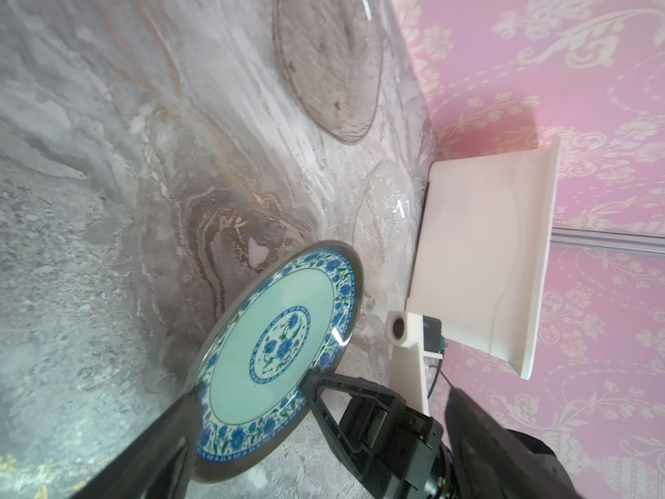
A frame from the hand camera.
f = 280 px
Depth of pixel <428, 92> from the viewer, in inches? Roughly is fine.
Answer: I'd say 19 in.
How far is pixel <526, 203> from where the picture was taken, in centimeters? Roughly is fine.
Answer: The camera is 40 cm from pixel <526, 203>.
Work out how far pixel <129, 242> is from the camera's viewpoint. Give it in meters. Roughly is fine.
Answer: 0.14 m or so.
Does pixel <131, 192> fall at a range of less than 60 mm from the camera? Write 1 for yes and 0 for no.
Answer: 0
